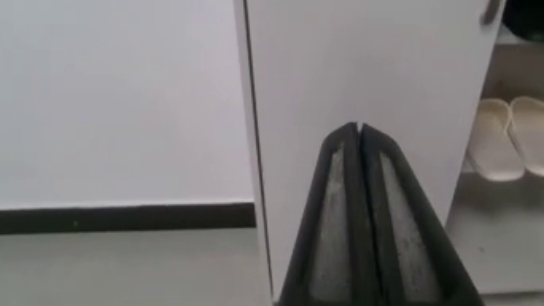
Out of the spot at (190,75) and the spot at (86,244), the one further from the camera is the spot at (86,244).
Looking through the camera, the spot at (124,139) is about 37.0 inches away.
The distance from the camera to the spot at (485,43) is 19.6 inches.
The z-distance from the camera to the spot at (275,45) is 19.6 inches.
